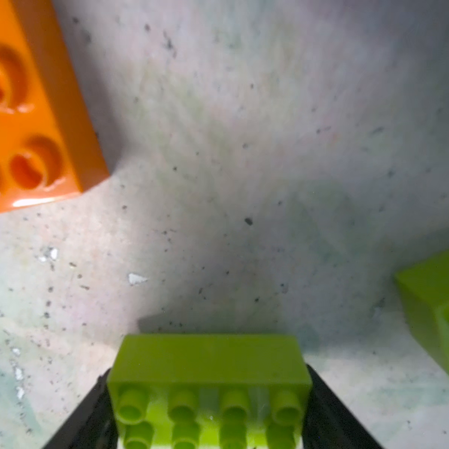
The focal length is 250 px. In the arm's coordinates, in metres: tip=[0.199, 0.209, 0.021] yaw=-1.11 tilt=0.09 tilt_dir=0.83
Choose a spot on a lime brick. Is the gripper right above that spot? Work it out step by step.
Lime brick: pixel (209, 361)
Where the gripper would land: (203, 375)
Offset right in the picture ≈ 0.002 m
Offset up in the picture ≈ 0.015 m
Picture right, in the arm's axes = (cos(yaw), sin(yaw)) = (cos(-1.11), sin(-1.11)) = (0.445, -0.896)
Picture up, in the arm's axes = (-sin(yaw), cos(yaw)) = (0.896, 0.445)
Move = offset right × picture right + offset up × picture up = 0.002 × (0.445, -0.896) + 0.015 × (0.896, 0.445) = (0.014, 0.005) m
Target = tip + move = (0.199, 0.209) + (0.014, 0.005) = (0.213, 0.214) m
Distance to move = √(0.014² + 0.005²) = 0.015 m
Lined up (within 0.02 m)? 0.015 < 0.02, so yes
